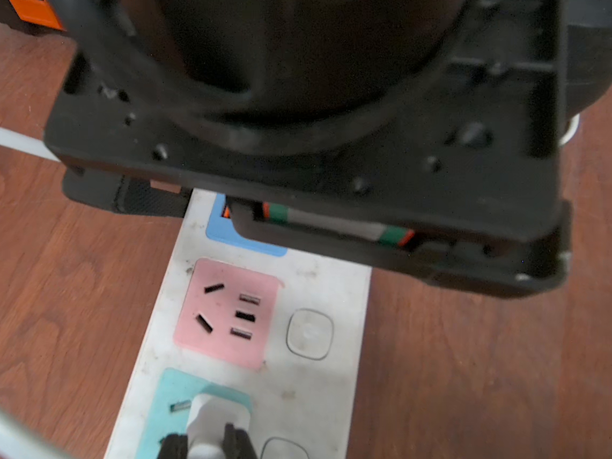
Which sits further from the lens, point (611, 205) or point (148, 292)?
Point (611, 205).
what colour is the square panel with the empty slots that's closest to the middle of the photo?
pink
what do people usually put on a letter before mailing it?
a postage stamp
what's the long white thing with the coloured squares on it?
a power strip
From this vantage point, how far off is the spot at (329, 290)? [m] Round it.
Around 0.14 m.
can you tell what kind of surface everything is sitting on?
it's a reddish-brown surface with a wood grain look.
